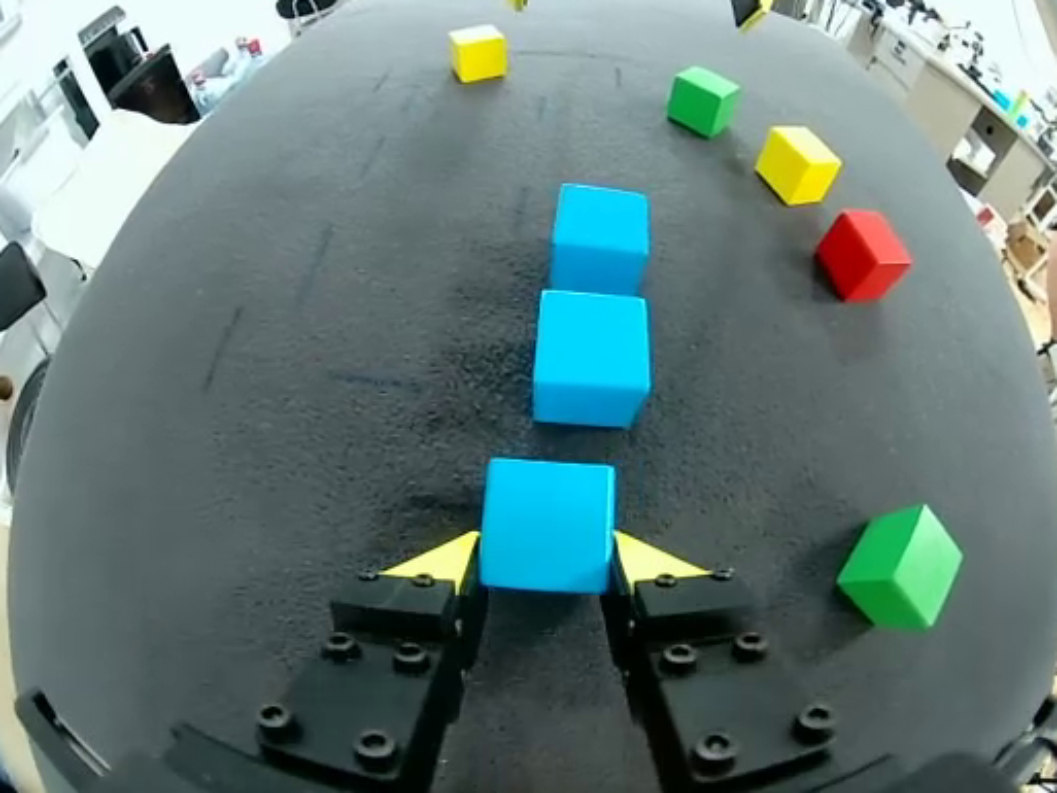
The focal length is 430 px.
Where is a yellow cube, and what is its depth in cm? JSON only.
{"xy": [800, 167], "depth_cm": 16.9}
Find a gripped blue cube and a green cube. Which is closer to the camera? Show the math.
Gripped blue cube: at (549, 513), depth ≈ 9.4 cm
Green cube: at (703, 97), depth ≈ 19.1 cm
Compare the depths: 9.4 < 19.1
Closer to the camera: gripped blue cube
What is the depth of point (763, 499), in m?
0.13
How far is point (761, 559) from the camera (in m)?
0.12
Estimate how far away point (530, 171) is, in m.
0.19
